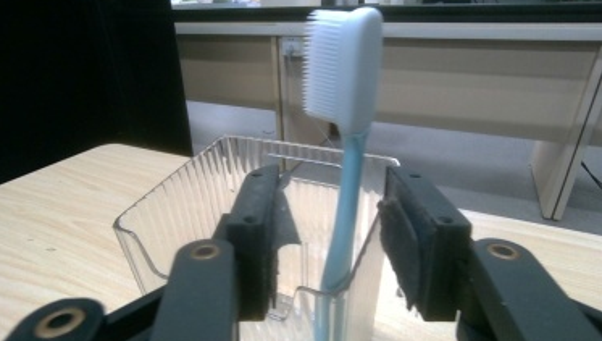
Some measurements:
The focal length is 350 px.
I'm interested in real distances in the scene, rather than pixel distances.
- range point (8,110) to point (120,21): 44.1 centimetres.
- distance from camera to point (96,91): 124.1 centimetres.
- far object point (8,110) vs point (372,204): Point (8,110).
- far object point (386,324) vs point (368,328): Point (386,324).
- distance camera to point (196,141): 214.3 centimetres.
